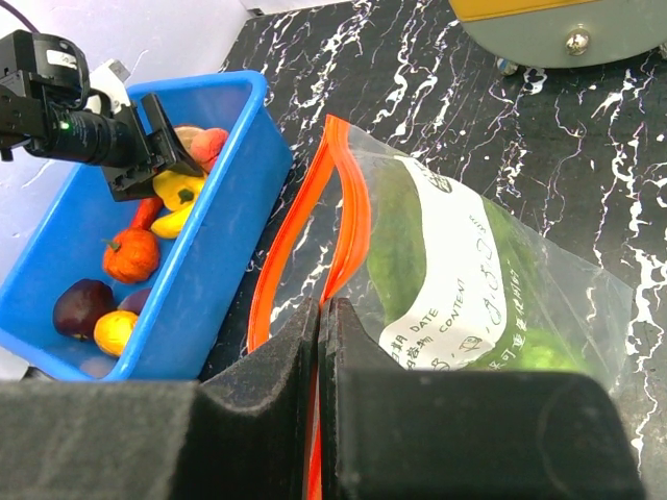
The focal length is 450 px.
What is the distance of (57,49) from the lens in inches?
18.14

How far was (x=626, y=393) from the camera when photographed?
0.33m

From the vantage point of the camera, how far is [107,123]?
51.2 centimetres

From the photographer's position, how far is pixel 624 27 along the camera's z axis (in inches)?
15.45

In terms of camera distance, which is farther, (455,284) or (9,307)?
(9,307)

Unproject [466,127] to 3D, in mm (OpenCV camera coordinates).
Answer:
(150, -138, 506)

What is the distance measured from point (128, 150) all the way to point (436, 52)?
401 millimetres

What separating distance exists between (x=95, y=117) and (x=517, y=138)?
45.4 centimetres

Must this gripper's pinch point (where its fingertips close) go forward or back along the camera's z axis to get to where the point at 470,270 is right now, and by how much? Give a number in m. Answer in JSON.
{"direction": "forward", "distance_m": 0.045}

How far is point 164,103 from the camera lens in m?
0.65

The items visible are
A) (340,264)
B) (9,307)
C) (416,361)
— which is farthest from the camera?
(9,307)

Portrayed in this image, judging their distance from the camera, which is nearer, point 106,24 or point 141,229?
point 141,229

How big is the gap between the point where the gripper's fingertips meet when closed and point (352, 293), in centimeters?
1.2

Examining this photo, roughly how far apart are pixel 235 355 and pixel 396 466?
517mm

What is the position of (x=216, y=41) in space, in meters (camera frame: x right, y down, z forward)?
(-0.216, -0.387, 0.844)

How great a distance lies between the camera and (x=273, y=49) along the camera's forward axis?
0.77m

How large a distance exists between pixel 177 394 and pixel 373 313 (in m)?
0.13

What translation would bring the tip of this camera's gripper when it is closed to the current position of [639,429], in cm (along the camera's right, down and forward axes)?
(22.5, 11.1, 16.6)

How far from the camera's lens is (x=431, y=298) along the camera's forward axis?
17.8cm

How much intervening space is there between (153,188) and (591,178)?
52.9 centimetres

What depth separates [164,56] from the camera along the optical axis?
77.0 centimetres

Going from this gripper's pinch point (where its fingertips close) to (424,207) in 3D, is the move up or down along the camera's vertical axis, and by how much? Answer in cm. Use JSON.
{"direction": "up", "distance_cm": 3.7}

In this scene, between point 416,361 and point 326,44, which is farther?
point 326,44

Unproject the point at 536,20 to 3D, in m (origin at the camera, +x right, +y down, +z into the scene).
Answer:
(0.190, -0.214, 0.415)

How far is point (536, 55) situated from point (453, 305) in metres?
0.38

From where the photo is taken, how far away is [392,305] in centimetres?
16.9

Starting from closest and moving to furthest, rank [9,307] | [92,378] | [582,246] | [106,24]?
[582,246] → [92,378] → [9,307] → [106,24]
